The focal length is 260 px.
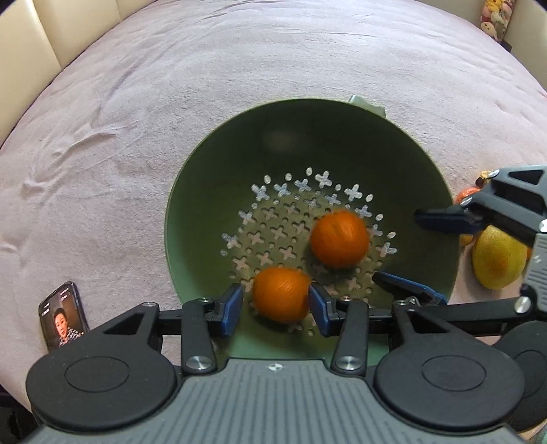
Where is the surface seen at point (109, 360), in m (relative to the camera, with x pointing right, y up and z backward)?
(-0.046, -0.037, -0.053)

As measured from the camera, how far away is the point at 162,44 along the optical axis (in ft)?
1.55

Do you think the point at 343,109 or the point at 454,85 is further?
the point at 454,85

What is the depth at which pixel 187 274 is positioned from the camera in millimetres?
149

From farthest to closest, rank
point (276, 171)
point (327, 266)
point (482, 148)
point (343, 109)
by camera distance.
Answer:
point (482, 148) → point (276, 171) → point (327, 266) → point (343, 109)

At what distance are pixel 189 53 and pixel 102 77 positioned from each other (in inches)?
9.31

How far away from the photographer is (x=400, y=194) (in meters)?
0.20

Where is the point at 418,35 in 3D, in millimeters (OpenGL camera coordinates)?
(404, 543, -475)

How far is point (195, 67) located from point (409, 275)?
0.46 meters

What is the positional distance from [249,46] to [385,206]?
417 millimetres

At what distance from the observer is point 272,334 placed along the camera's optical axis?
162 mm

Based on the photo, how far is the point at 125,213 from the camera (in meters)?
0.24

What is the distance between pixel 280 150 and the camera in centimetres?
22.1

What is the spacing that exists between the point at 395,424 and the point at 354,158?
0.21 metres

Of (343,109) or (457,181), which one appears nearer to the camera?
(343,109)

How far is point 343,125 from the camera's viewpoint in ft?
0.64

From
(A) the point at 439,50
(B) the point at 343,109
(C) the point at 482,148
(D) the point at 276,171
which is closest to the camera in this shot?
(B) the point at 343,109

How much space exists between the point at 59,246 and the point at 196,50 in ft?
1.48

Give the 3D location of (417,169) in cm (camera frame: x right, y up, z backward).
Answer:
(11.0, 4.6, -17.2)

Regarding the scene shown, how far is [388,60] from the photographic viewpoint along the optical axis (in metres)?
0.38

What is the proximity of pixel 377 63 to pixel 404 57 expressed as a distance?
95mm

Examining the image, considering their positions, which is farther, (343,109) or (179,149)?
(179,149)

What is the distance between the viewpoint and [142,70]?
0.41m
